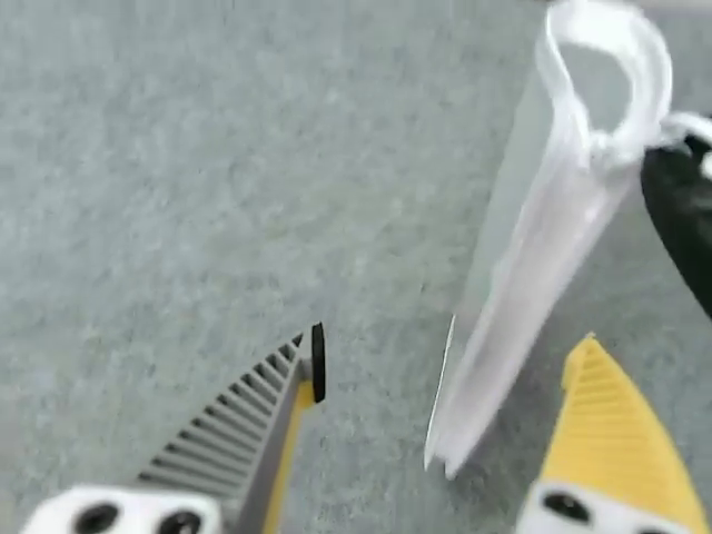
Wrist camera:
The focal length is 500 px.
Prompt: If you stretched a string from pixel column 272, row 109 straight to pixel column 226, row 518, how long would it be?
Response: I get 35.5 centimeters.

Prompt: Looking at this photo, what's the depth of pixel column 145, row 272?
Response: It's 33.8 centimeters away.

Prompt: I want to know how far pixel column 234, row 55 is from the camera.
Response: 40.0 centimeters from the camera.

Prompt: how far is it pixel column 234, row 55 to pixel column 145, row 272
Response: Around 18.6 centimeters, point to point.

Prompt: Given 3.6 centimeters, is pixel column 226, row 518 nearer the camera than that? (yes/no)
Response: No

Prompt: Estimate the real-world distance between pixel column 471, row 71 and pixel column 233, row 78.
Response: approx 19.9 centimeters

